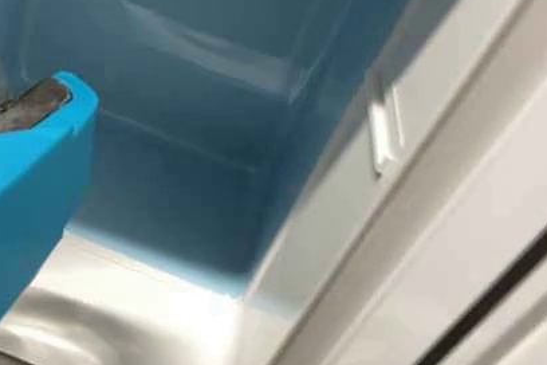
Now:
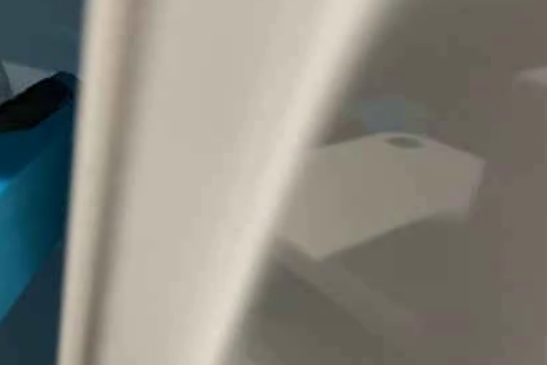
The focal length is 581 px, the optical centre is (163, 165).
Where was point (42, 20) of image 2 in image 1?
out of view
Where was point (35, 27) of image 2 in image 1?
out of view
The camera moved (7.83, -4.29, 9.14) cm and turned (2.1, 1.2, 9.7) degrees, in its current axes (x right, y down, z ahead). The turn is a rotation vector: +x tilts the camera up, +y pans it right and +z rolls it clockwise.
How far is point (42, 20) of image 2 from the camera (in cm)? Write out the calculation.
In image 1: out of view, so can't triangulate
Depth ≈ 26.6 cm
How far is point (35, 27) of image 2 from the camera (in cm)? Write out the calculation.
In image 1: out of view, so can't triangulate
Depth ≈ 26.8 cm
